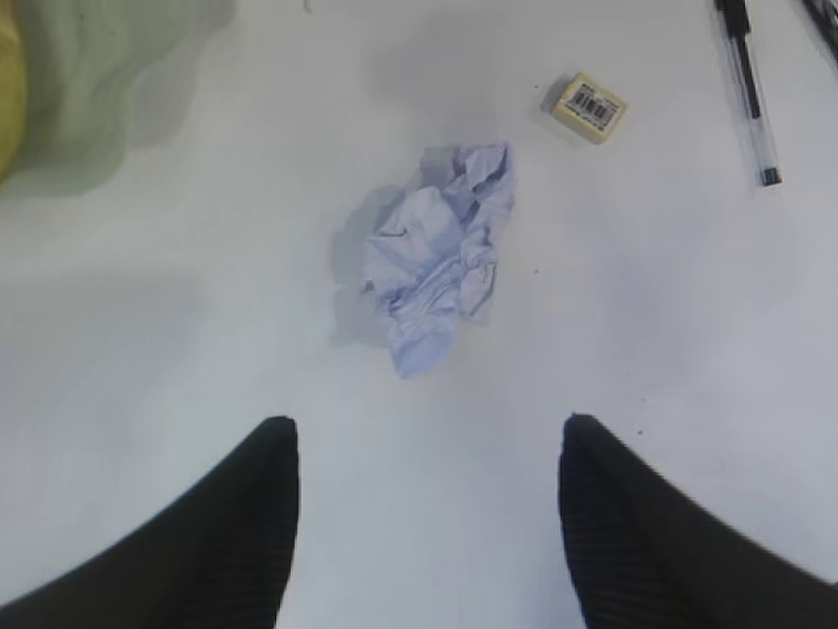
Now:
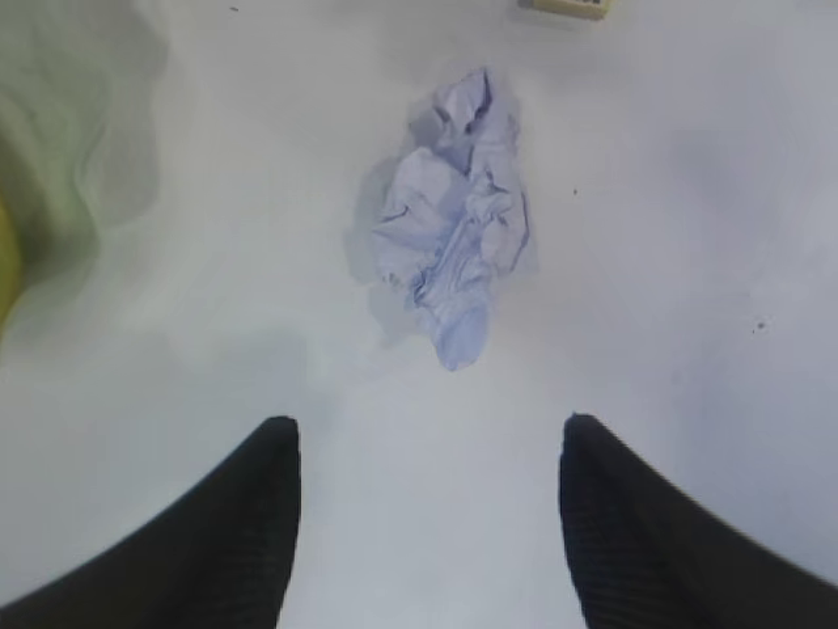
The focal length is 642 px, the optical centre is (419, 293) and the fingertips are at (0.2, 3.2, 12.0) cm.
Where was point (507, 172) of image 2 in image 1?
[500, 233]
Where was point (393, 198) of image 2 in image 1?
[396, 219]
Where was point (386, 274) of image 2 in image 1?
[365, 280]
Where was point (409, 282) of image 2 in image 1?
[382, 294]
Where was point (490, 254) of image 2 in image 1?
[465, 294]
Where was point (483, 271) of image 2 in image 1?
[455, 305]
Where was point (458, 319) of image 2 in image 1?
[421, 337]
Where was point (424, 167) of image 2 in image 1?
[432, 203]
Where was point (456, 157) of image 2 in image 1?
[457, 207]
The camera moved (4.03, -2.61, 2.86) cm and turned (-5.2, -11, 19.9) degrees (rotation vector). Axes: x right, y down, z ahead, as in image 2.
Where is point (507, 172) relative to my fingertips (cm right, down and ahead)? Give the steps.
In image 1: (500, 233)
Lens distortion: small
Without the rotation = (500, 233) rotated by (5.2, 11, -19.9) degrees = (592, 123)
Parallax in x = 592 - 507 = 85 px
Pixels from centre = 592 - 419 = 173 px
Depth = (focal length * move right - pixels from centre * move ahead) / parallax = (642 * 4.03 - 173 * 2.86) / 85 = (2587.26 - 494.78) / 85 = 2092.48 / 85 = 24.6 cm
Right of the camera = (x - centre x) * depth / focal length = (507 - 419) * 24.6 / 642 = 3.4 cm
Down from the camera = (y - centre y) * depth / focal length = (172 - 293) * 24.6 / 642 = -4.6 cm
Offset = (right, down, depth) - fingertips = (3.4, -4.6, 24.6) - (0.2, 3.2, 12.0) = (3.2, -7.8, 12.6) cm
Between the fingers? no
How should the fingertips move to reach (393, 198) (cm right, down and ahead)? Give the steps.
In image 1: (396, 219)
Lens distortion: small
Without the rotation = (396, 219) rotated by (5.2, 11, -19.9) degrees = (483, 150)
Parallax in x = 483 - 393 = 90 px
Pixels from centre = 483 - 419 = 64 px
Depth = (focal length * move right - pixels from centre * move ahead) / parallax = (642 * 4.03 - 64 * 2.86) / 90 = (2587.26 - 183.04) / 90 = 2404.22 / 90 = 26.7 cm
Right of the camera = (x - centre x) * depth / focal length = (393 - 419) * 26.7 / 642 = -1.1 cm
Down from the camera = (y - centre y) * depth / focal length = (198 - 293) * 26.7 / 642 = -4.0 cm
Offset = (right, down, depth) - fingertips = (-1.1, -4.0, 26.7) - (0.2, 3.2, 12.0) = (-1.3, -7.2, 14.7) cm
Between the fingers? no
